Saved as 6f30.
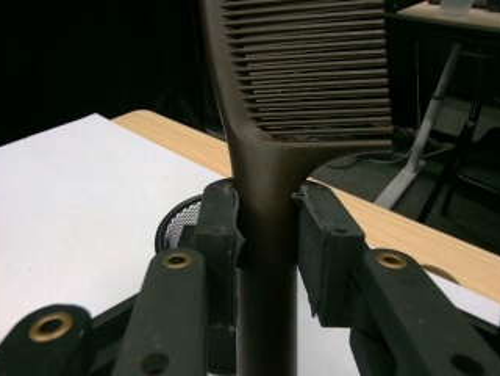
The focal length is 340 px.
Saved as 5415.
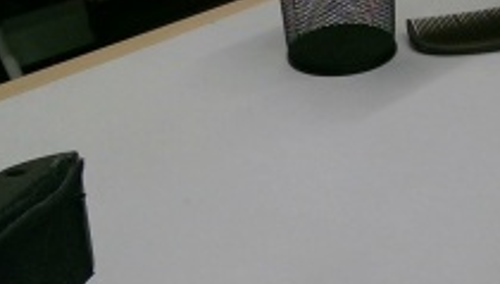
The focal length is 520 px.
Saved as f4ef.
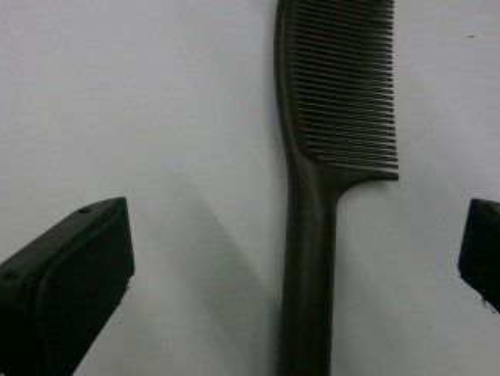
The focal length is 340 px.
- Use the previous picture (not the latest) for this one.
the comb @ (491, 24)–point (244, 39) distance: 0.20 metres
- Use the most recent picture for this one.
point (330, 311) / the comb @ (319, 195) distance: 0.04 metres
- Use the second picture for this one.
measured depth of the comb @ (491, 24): 0.38 metres
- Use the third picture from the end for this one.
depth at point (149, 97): 1.53 metres
